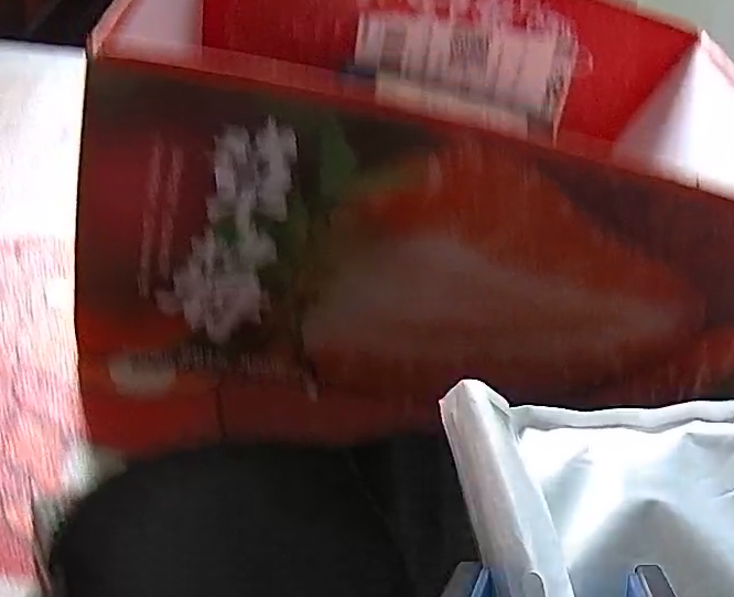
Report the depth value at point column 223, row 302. Looking through the camera, point column 223, row 302 is about 30 centimetres away.
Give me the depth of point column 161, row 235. The range from the camera to point column 161, row 235 is 28 centimetres.
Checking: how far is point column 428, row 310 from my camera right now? The z-distance from the camera to point column 428, row 310 is 30 centimetres.
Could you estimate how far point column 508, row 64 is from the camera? Relative to the camera, point column 508, row 64 sits at a depth of 47 centimetres.
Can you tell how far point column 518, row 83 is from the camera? Looking through the camera, point column 518, row 83 is about 48 centimetres away.
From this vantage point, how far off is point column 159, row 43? From where the picture was taken, point column 159, row 43 is about 33 centimetres away.
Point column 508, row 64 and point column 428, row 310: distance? The estimated distance from point column 428, row 310 to point column 508, row 64 is 23 centimetres.
